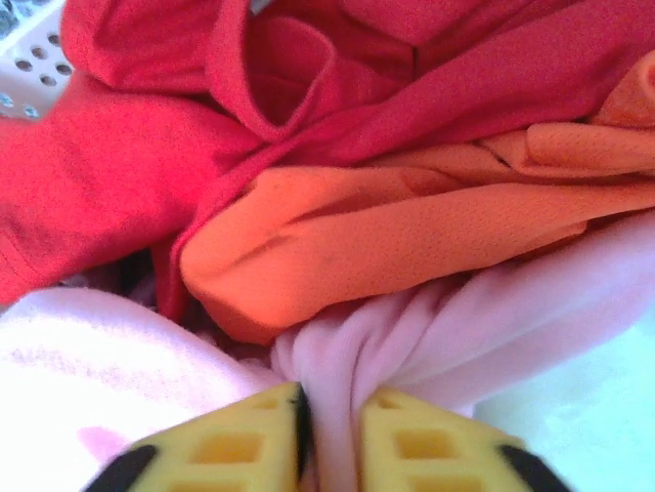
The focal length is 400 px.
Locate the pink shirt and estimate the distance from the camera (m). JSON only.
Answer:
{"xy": [430, 339], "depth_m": 0.091}

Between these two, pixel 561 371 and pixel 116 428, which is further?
pixel 561 371

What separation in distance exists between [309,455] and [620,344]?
0.143m

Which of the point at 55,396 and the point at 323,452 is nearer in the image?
the point at 323,452

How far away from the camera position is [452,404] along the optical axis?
99 mm

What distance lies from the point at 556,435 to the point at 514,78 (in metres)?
0.140

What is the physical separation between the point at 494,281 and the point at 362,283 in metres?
0.032

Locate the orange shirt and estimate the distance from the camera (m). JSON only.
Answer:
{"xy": [409, 227], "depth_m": 0.094}

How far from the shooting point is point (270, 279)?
0.099 meters

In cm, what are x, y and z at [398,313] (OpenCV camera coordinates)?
(1.7, 1.5, 9.7)

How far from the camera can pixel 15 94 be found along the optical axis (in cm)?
25.2

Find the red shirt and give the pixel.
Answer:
(124, 174)

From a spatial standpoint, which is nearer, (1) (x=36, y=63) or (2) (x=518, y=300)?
(2) (x=518, y=300)

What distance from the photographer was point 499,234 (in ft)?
0.300

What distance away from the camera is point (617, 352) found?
0.518 ft

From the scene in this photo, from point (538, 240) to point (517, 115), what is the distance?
0.107 ft

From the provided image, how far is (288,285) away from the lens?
0.319 ft

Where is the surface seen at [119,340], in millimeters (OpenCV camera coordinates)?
(-53, 23, 101)

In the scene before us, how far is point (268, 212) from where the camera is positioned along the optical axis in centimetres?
10.1

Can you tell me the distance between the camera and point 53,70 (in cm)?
25.4
